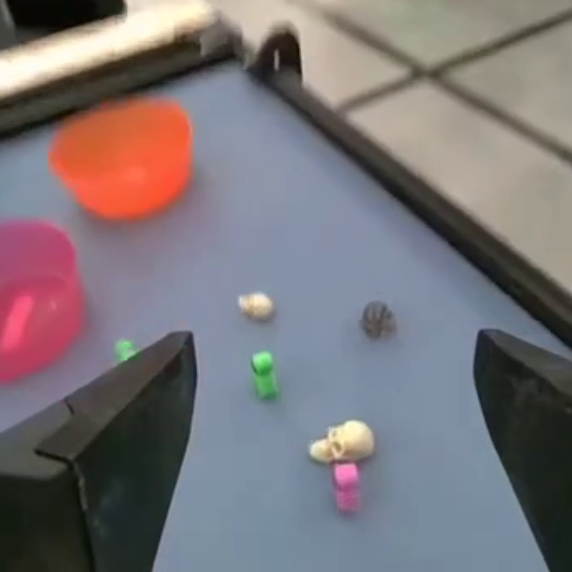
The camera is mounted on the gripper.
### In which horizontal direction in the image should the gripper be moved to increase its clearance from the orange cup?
right

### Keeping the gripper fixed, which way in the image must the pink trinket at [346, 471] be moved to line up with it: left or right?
left

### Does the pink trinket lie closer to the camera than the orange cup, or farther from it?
closer

